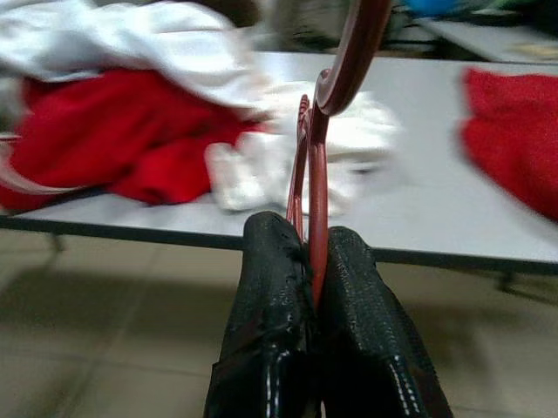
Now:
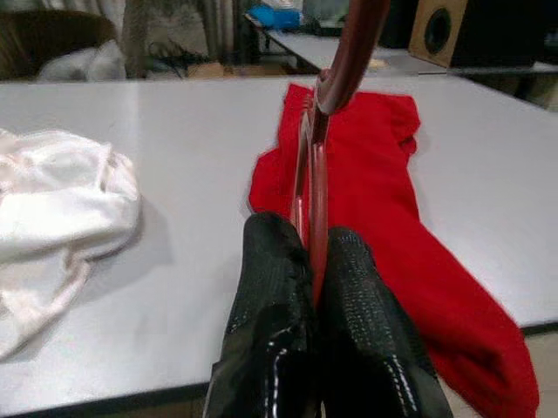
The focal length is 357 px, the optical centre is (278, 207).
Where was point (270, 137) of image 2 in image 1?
[457, 109]
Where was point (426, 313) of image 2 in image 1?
out of view
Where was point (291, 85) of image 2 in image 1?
[468, 68]
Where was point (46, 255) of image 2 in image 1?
[343, 161]
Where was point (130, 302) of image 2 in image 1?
[397, 201]
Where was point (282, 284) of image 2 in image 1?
on the gripper
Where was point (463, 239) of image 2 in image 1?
out of view
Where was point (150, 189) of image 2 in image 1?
hidden
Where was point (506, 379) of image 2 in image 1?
out of view
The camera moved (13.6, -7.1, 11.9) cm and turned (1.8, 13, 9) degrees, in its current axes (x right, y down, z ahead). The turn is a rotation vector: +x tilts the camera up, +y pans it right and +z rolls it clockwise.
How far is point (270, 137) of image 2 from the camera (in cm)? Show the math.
Same point in image 1: (457, 109)
Lens distortion: small
Corrected for the turn = (457, 109) rotated by (-1.8, -13, -9) degrees = (349, 109)
Parallax in x = 349 - 270 = 79 px
Pixels from centre = 349 - 278 = 71 px
Depth = (focal length * move right - pixels from centre * move ahead) / parallax = (357 * 13.6 - 71 * 11.9) / 79 = (4855.2 - 844.9) / 79 = 4010.3 / 79 = 50.8 cm
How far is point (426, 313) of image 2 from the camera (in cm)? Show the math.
Same point in image 1: out of view, so can't triangulate
Estimated depth ~ 20.1 cm
